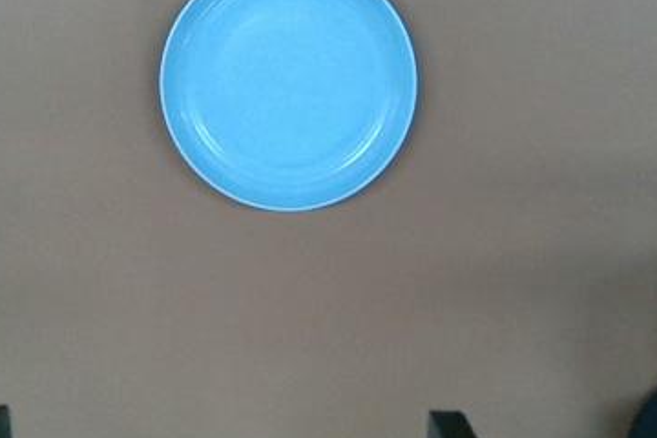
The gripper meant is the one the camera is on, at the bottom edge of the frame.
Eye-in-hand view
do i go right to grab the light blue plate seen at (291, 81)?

Yes.

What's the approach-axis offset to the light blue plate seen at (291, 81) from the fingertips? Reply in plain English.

For the fingertips to be even with the light blue plate seen at (291, 81), the arm must advance 41.3 cm.

